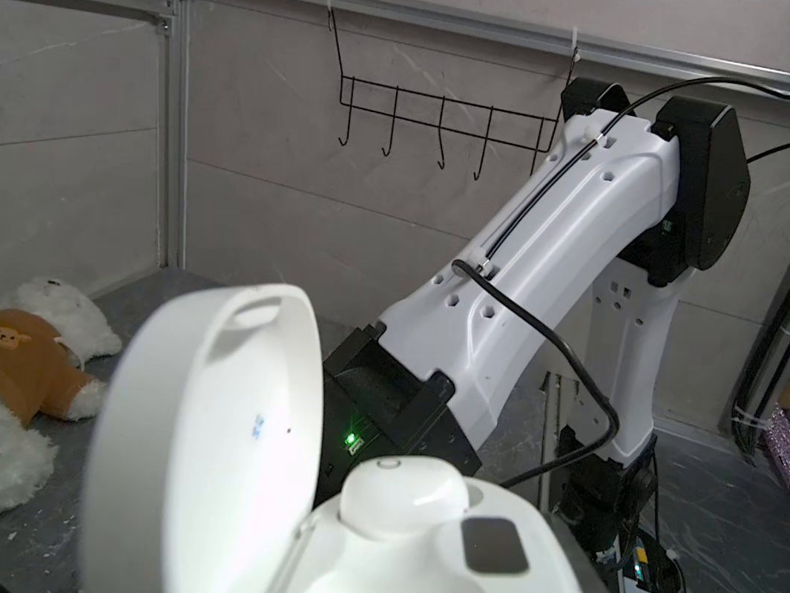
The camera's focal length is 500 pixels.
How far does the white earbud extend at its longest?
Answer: 22 millimetres
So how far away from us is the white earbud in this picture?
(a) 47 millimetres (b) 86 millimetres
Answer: b
